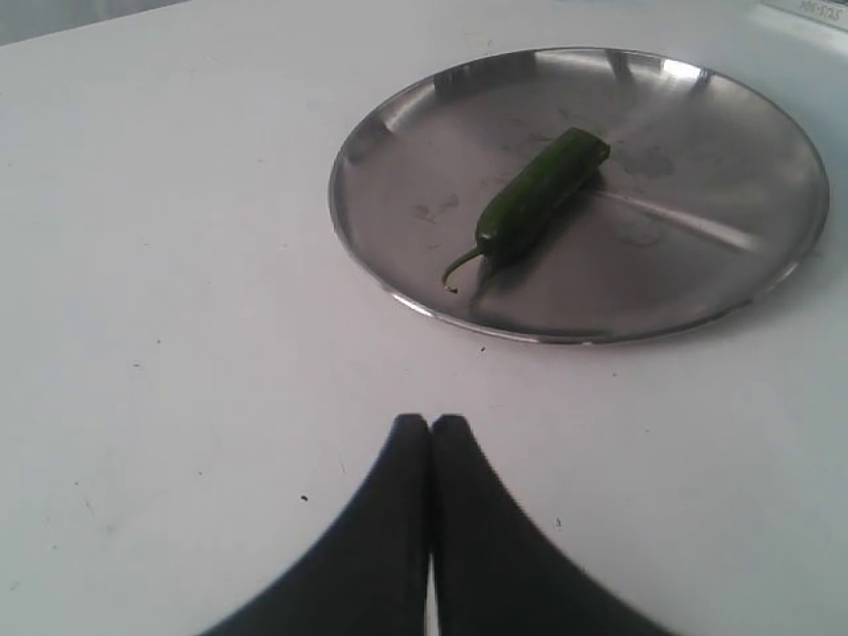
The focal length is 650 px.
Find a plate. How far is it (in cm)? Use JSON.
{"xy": [749, 159], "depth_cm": 36.5}
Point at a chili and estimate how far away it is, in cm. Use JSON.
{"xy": [533, 202], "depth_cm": 33.5}
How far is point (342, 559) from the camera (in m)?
0.072
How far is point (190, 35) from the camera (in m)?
0.627
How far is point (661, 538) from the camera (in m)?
0.228
